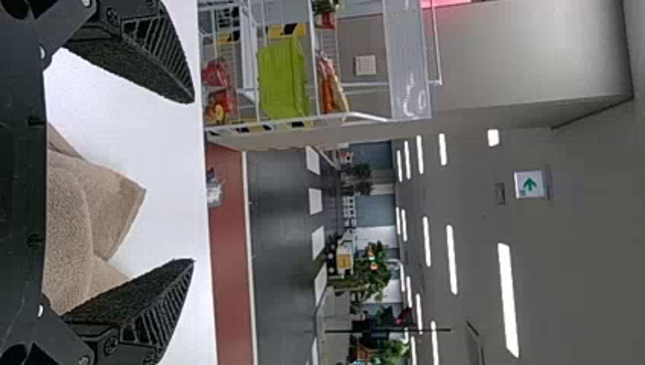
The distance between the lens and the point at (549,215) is 113 in.
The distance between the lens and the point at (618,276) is 84 in.
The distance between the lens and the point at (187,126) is 22 in.
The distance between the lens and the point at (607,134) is 84 in.
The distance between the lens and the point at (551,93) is 77 in.
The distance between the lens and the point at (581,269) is 98 in.
